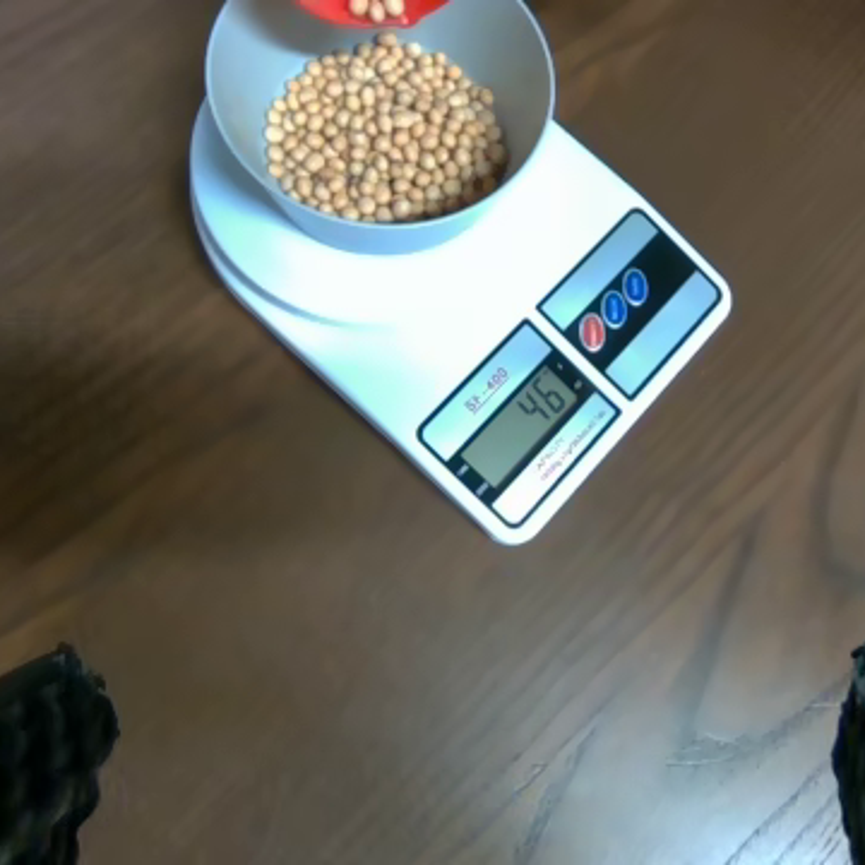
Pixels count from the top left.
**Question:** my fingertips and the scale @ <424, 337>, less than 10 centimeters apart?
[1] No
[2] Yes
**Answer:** [1] No

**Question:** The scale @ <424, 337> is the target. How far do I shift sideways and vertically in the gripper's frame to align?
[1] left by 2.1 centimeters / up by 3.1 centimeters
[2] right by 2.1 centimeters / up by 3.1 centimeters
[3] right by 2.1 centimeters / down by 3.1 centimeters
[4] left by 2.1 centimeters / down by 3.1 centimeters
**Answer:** [4] left by 2.1 centimeters / down by 3.1 centimeters

